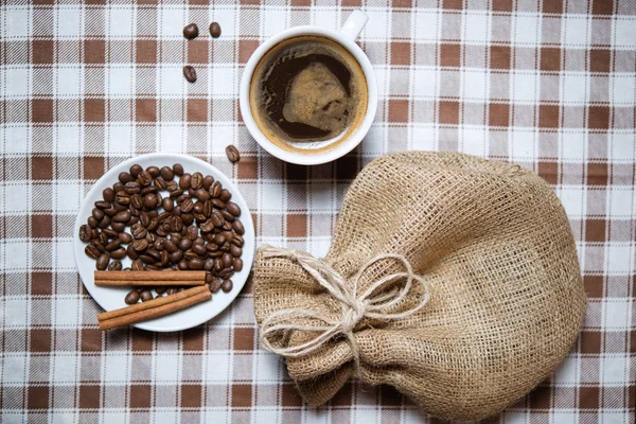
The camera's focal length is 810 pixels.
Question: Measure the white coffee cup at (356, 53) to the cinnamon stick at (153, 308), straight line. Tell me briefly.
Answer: ~222 mm

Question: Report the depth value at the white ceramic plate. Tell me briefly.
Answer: Its depth is about 564 mm.

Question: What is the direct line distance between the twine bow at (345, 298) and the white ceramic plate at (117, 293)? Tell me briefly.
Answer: Straight line: 169 mm.

